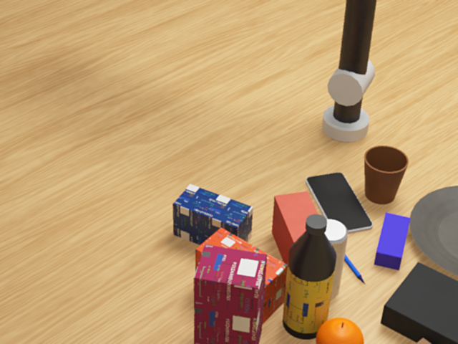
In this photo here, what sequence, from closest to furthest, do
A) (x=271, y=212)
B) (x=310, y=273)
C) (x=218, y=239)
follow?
(x=310, y=273), (x=218, y=239), (x=271, y=212)

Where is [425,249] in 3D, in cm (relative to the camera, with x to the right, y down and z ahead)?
(32.9, 13.0, 140.1)

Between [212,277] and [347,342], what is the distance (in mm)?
225

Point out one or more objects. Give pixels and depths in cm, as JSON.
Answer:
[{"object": "block", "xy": [392, 241], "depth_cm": 139.4}, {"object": "bottle", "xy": [309, 280], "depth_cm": 118.7}]

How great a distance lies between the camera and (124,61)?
6.118ft

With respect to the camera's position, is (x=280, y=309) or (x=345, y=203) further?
(x=345, y=203)

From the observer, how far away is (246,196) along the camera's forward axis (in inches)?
59.88

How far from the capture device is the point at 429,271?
4.349ft

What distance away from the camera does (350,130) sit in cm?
163.1

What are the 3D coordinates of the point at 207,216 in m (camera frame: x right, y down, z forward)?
(-0.036, 0.072, 1.371)

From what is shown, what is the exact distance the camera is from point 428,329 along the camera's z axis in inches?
48.72

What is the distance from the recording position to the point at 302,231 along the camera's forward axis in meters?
1.332

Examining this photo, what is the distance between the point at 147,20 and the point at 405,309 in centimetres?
104.8

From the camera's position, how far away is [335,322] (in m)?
1.215

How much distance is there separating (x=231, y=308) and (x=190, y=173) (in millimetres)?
459

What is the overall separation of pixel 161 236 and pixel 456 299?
1.631 ft

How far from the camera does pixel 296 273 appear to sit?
3.906ft

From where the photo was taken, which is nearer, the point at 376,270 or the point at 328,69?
the point at 376,270
